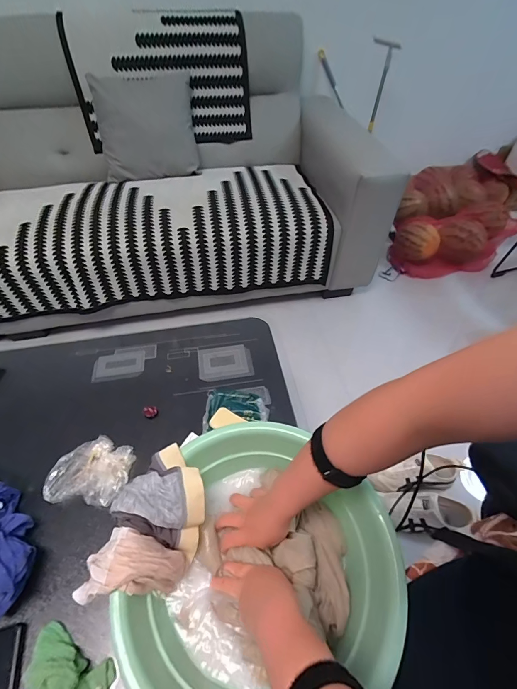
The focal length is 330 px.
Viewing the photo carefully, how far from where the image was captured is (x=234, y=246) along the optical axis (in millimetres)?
1192

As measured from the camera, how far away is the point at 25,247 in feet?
3.569

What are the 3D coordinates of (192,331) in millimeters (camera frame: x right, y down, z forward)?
(-163, -31, 810)

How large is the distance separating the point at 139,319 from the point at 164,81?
912mm

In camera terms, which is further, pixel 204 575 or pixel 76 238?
pixel 76 238

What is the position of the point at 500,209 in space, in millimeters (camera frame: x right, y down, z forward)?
(1349, -756, 1823)

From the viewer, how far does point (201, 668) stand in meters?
0.405

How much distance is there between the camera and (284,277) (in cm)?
134.6

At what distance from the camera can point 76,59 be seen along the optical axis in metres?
1.138

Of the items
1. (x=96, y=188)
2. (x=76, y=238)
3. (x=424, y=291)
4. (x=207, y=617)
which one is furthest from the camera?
(x=424, y=291)

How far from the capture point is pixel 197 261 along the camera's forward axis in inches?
47.45

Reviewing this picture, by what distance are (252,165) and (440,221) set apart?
38.35 inches

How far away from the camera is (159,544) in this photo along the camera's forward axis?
0.433 m

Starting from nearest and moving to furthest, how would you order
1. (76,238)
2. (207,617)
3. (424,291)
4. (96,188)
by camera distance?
(207,617) → (76,238) → (96,188) → (424,291)

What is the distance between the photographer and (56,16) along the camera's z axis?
1060 millimetres

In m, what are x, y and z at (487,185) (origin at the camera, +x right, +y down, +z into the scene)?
(1.472, -1.021, 2.101)

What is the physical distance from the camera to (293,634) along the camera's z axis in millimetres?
297

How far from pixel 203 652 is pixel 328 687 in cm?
24.6

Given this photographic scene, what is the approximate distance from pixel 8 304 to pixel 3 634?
1042mm

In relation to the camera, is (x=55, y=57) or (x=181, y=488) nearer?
(x=181, y=488)

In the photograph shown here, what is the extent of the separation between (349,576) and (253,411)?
0.310m

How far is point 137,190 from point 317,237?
28.14 inches

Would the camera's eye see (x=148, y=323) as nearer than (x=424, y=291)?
Yes
